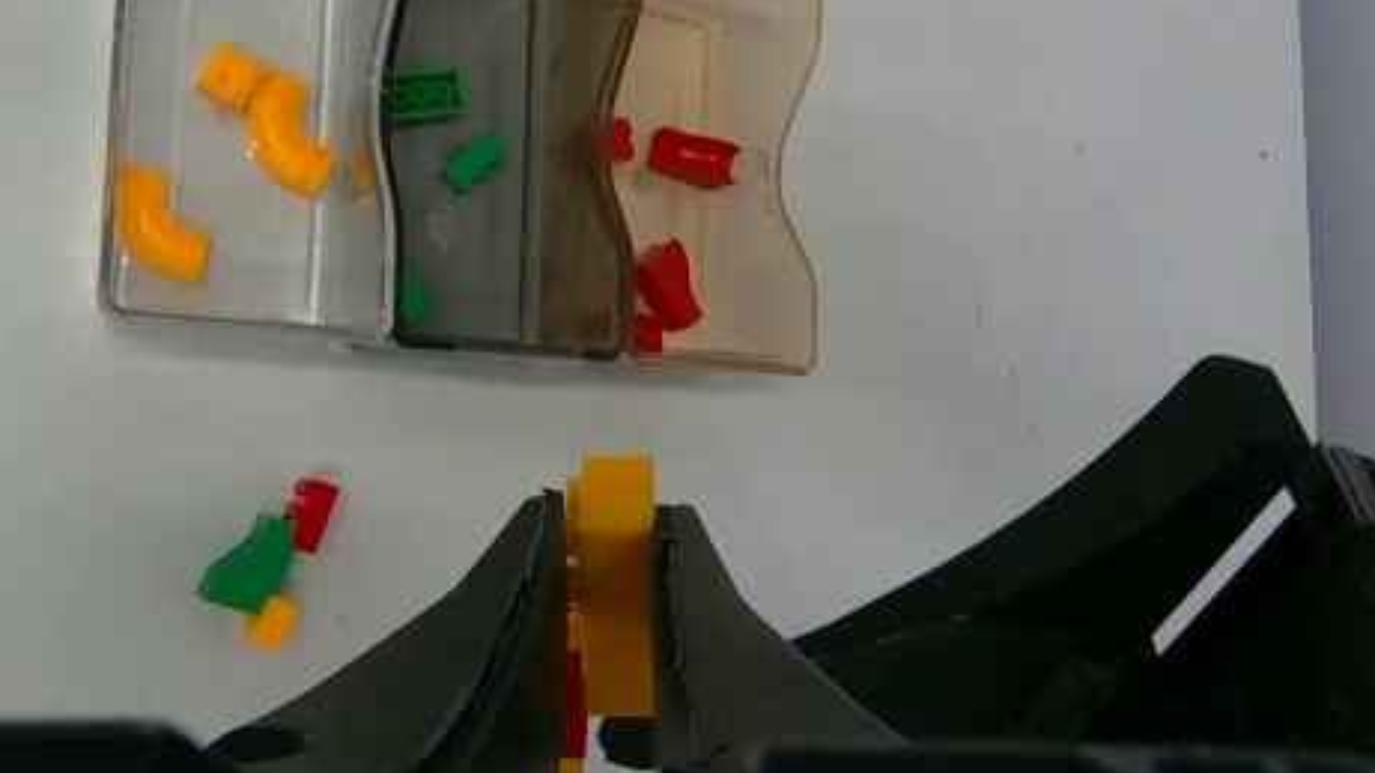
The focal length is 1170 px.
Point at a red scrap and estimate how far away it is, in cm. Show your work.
Position in the image: (699, 159)
Edge pixels: (652, 148), (733, 169)
Apparent size = √((733 - 652)² + (169 - 148)²) = 84 px
Actual size ≈ 3.4 cm
Depth = focal length × actual size / apparent size = 1170 × 3.4 / 84 = 47.4 cm
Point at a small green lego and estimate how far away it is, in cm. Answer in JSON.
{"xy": [419, 94], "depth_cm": 41.8}
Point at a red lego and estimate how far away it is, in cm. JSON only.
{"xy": [314, 496], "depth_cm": 38.7}
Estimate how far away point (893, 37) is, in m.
0.548
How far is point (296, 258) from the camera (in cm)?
40.0
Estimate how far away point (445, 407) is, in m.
0.427
